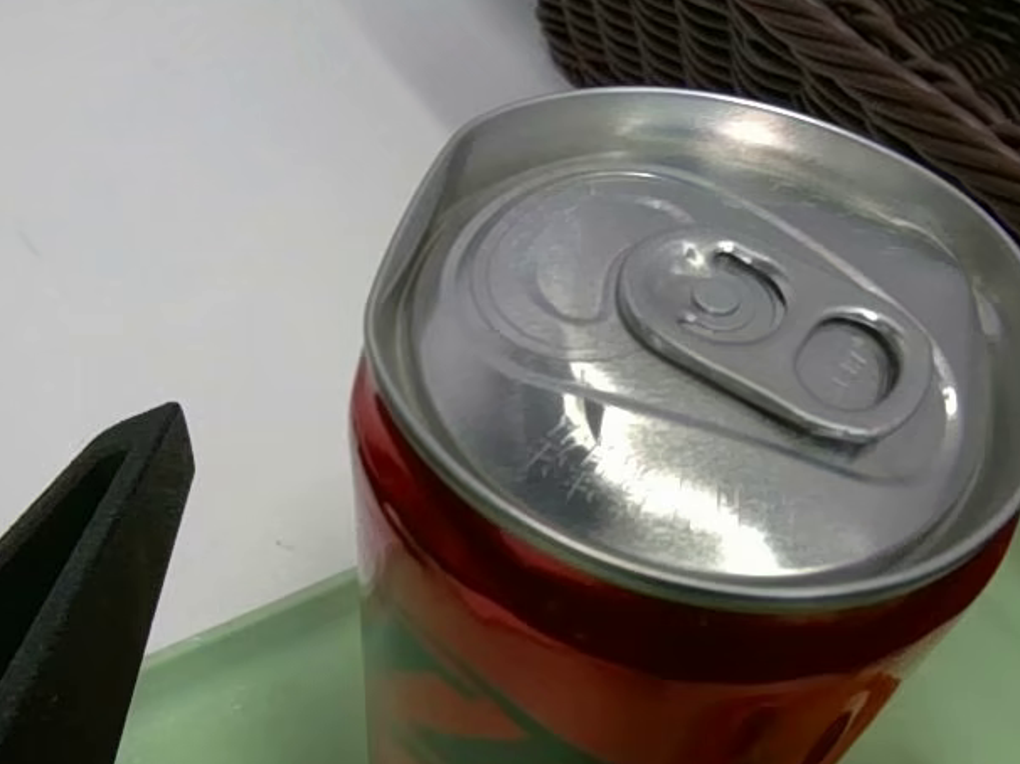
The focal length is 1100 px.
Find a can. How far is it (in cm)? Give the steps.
Pixel: (706, 399)
Edge pixels: (353, 439), (900, 679)
Apparent size = sqrt((900 - 353)^2 + (679 - 439)^2) = 597 px
True size ≈ 4.6 cm
Distance = focal length * true size / apparent size = 1100 * 4.6 / 597 = 8.5 cm
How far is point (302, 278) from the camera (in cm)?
29.7
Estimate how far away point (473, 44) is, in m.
0.367
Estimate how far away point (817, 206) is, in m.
0.096
